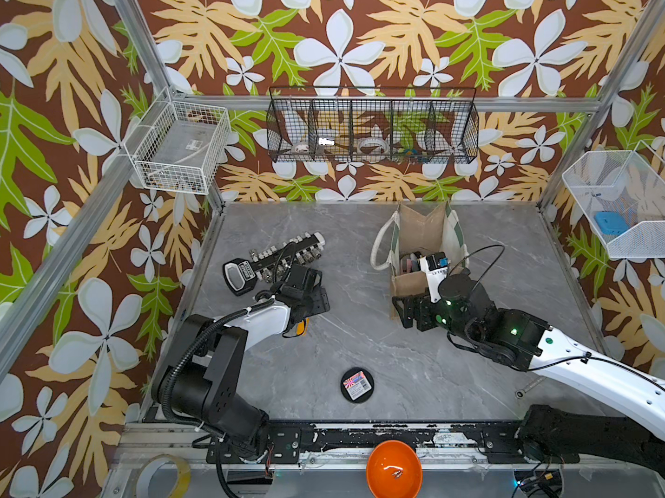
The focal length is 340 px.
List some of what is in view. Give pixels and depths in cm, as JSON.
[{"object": "tape roll", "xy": [181, 489], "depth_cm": 67.0}, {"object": "orange bowl", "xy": [394, 468], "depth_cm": 71.9}, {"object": "small metal wrench", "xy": [519, 394], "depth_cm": 82.2}, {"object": "round black tin", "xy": [357, 384], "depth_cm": 82.0}, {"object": "black wire basket", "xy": [326, 124], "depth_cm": 99.8}, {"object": "blue object in basket", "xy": [610, 223], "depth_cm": 82.3}]
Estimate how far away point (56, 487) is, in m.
0.593
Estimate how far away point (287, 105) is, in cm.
93.4
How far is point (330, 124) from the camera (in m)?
1.003
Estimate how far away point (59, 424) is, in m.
0.604
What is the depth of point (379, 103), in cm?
93.6
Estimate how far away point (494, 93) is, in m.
0.936
